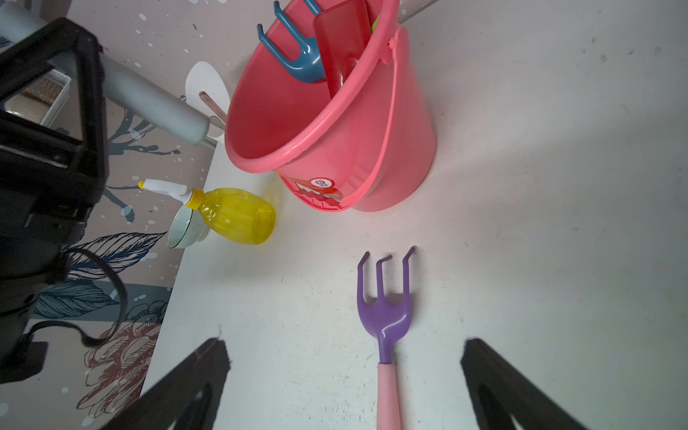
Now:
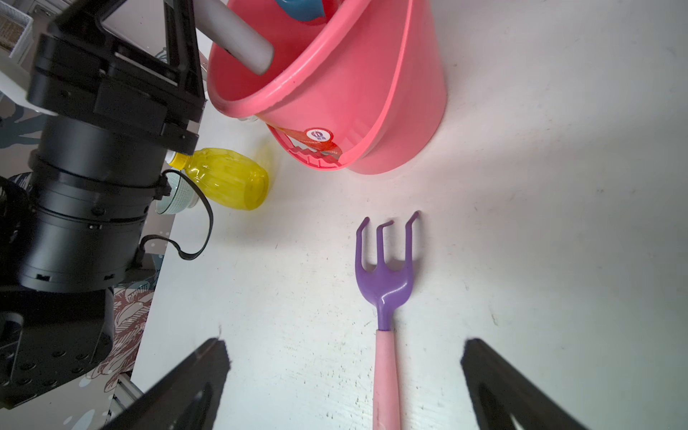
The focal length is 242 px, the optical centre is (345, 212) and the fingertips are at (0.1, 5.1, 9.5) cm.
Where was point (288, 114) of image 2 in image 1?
[296, 167]
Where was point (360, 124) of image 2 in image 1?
[359, 170]
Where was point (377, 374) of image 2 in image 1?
[380, 408]
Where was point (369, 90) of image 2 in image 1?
[366, 145]
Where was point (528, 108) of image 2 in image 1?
[508, 154]
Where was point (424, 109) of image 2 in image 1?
[415, 155]
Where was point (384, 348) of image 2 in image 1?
[386, 381]
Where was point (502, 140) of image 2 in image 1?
[487, 181]
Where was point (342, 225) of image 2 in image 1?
[344, 259]
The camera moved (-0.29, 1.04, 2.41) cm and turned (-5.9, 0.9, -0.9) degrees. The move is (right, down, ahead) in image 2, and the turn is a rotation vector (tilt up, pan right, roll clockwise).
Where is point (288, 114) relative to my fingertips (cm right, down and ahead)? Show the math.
Same point in image 1: (296, 167)
Lens distortion: small, but non-square pixels can throw off triangulation
Depth ≈ 17.6 cm
Right of the camera ≈ -4.1 cm
Down from the camera ≈ -6.7 cm
From the fingertips = (right, down, depth) - fingertips = (-4.1, -6.7, 17.6) - (0.1, 5.1, 9.5) = (-4.2, -11.8, 8.1) cm
Between the fingers? no
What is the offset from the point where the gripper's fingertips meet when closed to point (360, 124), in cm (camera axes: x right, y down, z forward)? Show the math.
Same point in image 1: (359, 170)
Lens distortion: small, but non-square pixels can throw off triangulation
Depth ≈ 20.4 cm
Right of the camera ≈ 1.3 cm
Down from the camera ≈ -7.0 cm
From the fingertips = (right, down, depth) - fingertips = (1.3, -7.0, 20.4) - (0.1, 5.1, 9.5) = (1.2, -12.1, 10.9) cm
Between the fingers? no
